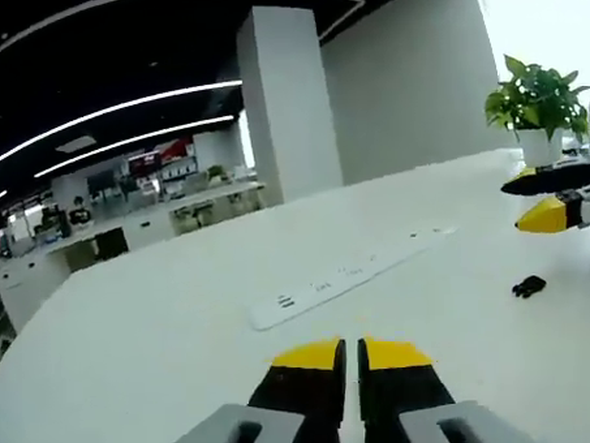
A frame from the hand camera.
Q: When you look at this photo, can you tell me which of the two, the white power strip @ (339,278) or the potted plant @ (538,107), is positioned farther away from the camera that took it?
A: the potted plant
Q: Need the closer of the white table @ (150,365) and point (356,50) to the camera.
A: the white table @ (150,365)
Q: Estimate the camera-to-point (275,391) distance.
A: 2.8 inches
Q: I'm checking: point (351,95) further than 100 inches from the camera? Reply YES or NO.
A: YES
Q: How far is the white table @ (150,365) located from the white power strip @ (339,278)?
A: 8.7 inches
